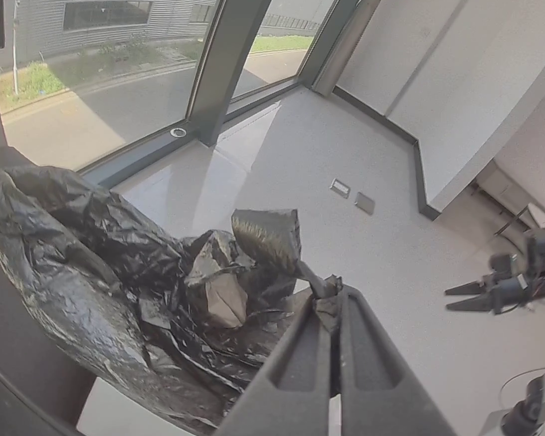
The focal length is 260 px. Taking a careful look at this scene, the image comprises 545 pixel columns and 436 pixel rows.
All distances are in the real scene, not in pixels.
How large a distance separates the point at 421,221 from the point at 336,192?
0.639 m

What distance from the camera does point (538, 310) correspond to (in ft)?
4.324

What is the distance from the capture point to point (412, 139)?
2300 millimetres

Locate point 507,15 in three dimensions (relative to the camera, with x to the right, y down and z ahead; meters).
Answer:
(1.973, -1.647, 1.143)

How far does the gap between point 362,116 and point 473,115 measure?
113.1cm

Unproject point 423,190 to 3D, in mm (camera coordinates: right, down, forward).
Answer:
(1079, -161, 1664)

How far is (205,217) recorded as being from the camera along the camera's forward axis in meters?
0.989

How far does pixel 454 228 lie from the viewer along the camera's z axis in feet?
5.283

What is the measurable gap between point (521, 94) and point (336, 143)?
1.238m

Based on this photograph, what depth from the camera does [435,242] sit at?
1418 mm

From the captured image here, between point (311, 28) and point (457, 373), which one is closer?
point (457, 373)

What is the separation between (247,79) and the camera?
1413 mm

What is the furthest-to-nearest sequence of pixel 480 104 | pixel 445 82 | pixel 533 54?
1. pixel 445 82
2. pixel 480 104
3. pixel 533 54

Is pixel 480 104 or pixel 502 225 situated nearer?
pixel 480 104

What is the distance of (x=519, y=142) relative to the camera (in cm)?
165.2

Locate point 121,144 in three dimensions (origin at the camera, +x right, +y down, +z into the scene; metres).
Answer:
(-0.584, -0.250, 0.915)

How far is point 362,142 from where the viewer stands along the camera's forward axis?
1.908m

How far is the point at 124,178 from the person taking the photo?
92.6 cm

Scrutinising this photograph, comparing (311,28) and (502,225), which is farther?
(502,225)

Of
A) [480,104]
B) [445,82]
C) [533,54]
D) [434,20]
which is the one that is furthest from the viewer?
[445,82]

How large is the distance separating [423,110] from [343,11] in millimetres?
1238

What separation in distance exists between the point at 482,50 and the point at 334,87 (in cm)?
151.7

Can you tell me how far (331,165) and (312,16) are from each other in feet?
3.756
